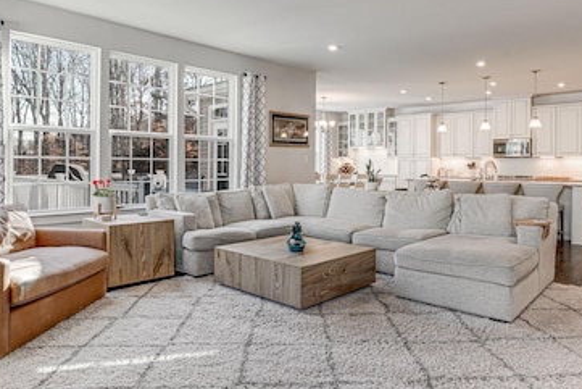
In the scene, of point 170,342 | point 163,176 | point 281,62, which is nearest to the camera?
point 170,342

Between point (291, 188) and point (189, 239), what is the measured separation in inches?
84.7

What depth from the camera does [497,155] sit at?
34.0 ft

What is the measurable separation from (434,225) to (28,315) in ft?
12.8

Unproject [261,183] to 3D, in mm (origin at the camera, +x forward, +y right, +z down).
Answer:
(6675, -449, -185)

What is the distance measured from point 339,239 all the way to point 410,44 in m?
2.74

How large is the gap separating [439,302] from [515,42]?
3.79 metres

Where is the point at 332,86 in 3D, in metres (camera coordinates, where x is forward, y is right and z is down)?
(9.02, 0.82, -2.20)

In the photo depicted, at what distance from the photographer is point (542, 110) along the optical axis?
9.71 metres

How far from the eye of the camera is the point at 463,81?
27.6 feet

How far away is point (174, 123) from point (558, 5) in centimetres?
437

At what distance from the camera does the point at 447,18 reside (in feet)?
15.5

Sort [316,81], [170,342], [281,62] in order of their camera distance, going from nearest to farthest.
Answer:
[170,342]
[281,62]
[316,81]

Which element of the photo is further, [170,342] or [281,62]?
[281,62]

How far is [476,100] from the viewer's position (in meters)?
10.6

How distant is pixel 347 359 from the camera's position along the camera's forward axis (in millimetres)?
2678

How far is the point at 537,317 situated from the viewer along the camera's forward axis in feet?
11.5

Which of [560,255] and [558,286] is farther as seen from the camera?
[560,255]

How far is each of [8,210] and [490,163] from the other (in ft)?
32.8

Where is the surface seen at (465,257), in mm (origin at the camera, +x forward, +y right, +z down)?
(3502, 1303, 463)

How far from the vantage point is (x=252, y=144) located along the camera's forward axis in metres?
6.48

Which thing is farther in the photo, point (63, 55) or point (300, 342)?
point (63, 55)

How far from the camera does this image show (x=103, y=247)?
146 inches
